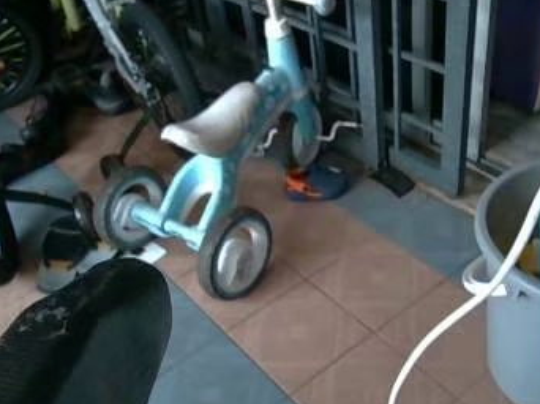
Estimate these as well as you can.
Please tell me the depth of point x=352, y=179 as seen from the camera. Measure in cm.
137.2cm
Distance of point x=435, y=11 from the lens? Measure in cm.
114.2cm
Hey, which is nearer the camera, point x=204, y=267 or point x=337, y=95?
Point x=204, y=267
Which of point x=302, y=144 and point x=272, y=336 is the camera farther from?
Point x=302, y=144
What's the depth of point x=359, y=267 in this frame? Measure in cm.
117.4cm
